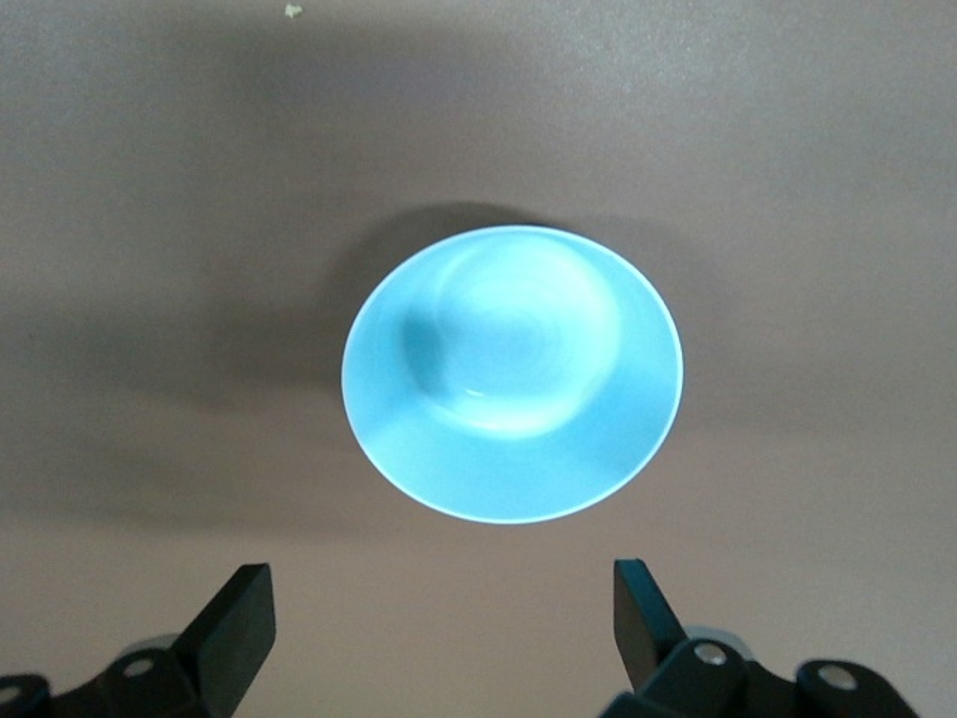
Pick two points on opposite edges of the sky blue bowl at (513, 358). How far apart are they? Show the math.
Actual size ≈ 12.1 cm
Edges: (343, 374), (682, 374)
Apparent size = 682 - 343 = 339 px
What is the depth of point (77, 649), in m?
0.33
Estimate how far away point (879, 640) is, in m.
0.33
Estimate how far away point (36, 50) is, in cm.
19.5
